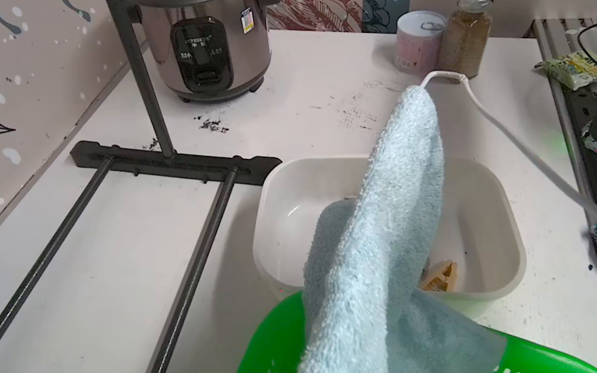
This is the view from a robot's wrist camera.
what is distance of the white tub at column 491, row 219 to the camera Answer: 16.4 in
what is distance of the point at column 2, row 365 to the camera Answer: 15.1 in
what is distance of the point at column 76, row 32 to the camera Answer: 26.2 in
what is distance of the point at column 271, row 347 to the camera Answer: 11.3 in
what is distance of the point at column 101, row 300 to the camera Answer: 16.8 in
